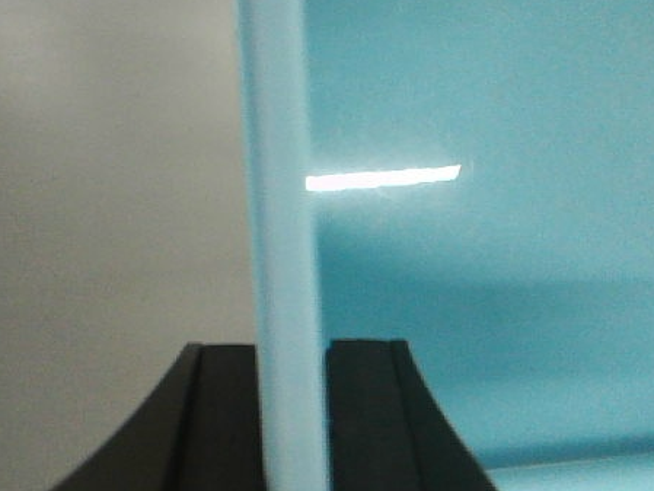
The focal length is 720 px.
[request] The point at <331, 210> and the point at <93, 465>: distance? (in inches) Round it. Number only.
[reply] 5
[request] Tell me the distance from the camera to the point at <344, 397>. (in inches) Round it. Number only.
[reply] 4
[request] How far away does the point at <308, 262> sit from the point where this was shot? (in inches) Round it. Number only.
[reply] 3
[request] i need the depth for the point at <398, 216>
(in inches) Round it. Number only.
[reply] 8
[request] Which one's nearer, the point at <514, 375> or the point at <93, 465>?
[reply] point at <93, 465>
